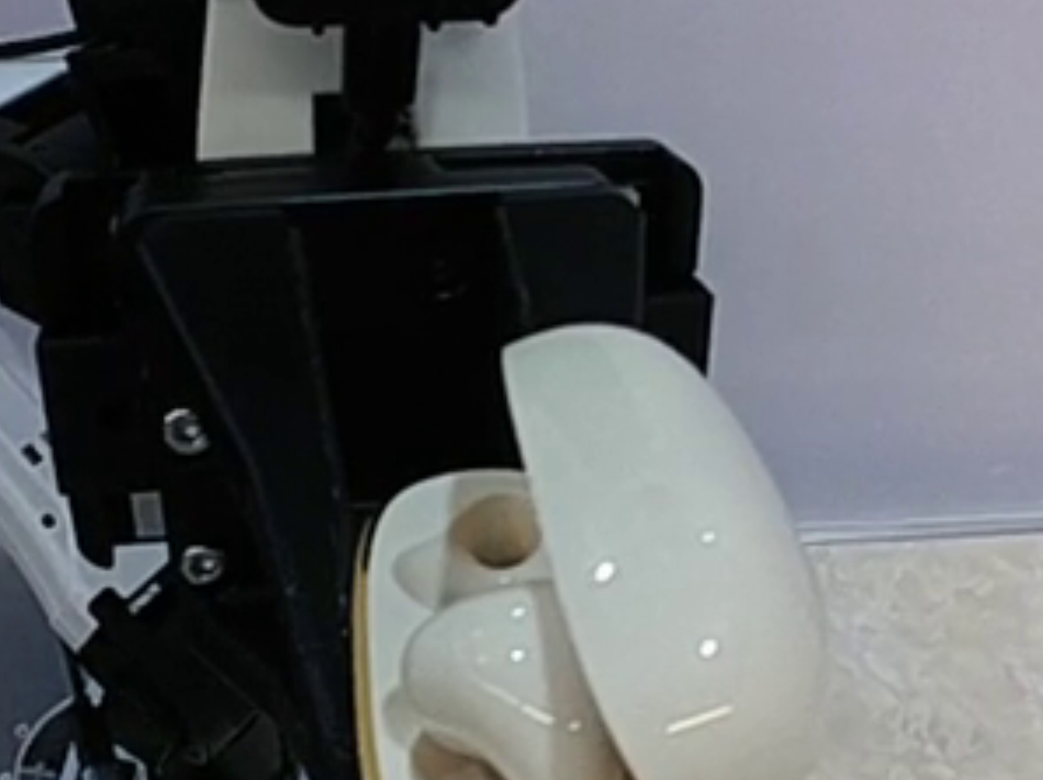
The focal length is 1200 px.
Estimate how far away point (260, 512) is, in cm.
11.8
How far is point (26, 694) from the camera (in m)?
0.557
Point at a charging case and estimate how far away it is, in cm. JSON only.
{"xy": [642, 508], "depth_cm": 7.9}
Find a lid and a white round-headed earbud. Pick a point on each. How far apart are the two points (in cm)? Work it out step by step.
Lid: at (684, 575), depth ≈ 7.6 cm
White round-headed earbud: at (495, 683), depth ≈ 7.7 cm
Offset across the image ≈ 1.5 cm
Depth offset = 7.7 - 7.6 = 0.1 cm
Distance = sqrt(offset across the image^2 + depth offset^2) = sqrt(1.5^2 + 0.1^2) = 1.5 cm
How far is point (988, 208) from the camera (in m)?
0.587
